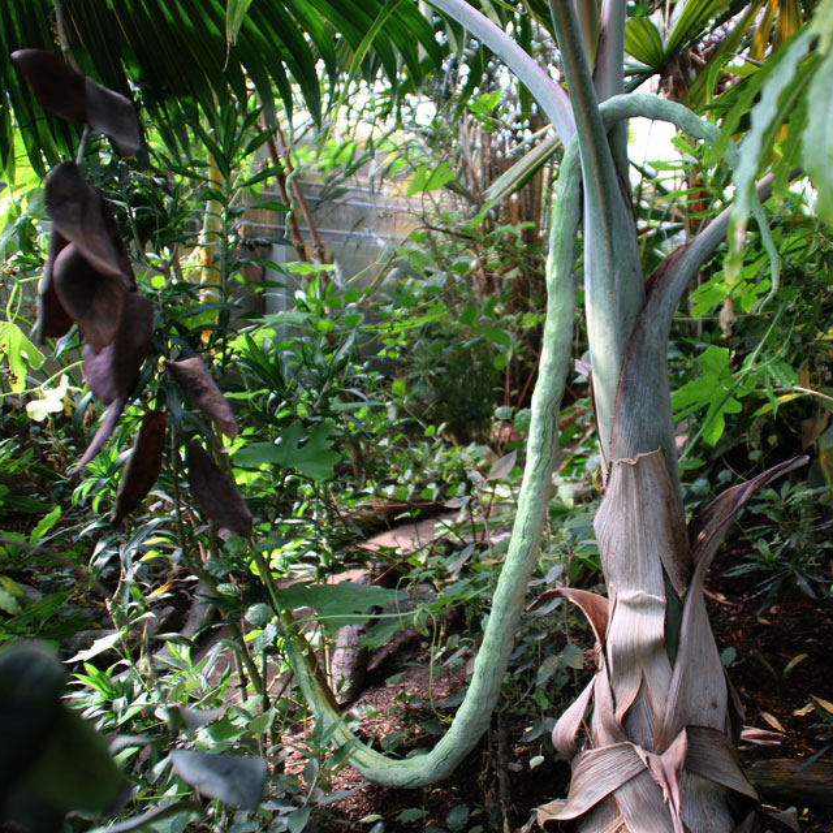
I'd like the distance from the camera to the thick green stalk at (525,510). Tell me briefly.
About 0.832m from the camera.
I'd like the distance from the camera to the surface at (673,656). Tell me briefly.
About 0.845m from the camera.
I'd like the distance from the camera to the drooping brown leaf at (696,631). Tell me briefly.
About 0.840m from the camera.
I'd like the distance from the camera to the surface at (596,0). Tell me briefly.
About 0.912m from the camera.
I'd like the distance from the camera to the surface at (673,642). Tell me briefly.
About 0.848m from the camera.
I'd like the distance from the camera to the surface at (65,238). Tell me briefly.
About 0.652m from the camera.
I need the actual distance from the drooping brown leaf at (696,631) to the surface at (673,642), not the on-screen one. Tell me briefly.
Looks like 0.027m.
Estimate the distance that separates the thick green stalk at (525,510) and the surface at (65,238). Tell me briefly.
About 0.469m.
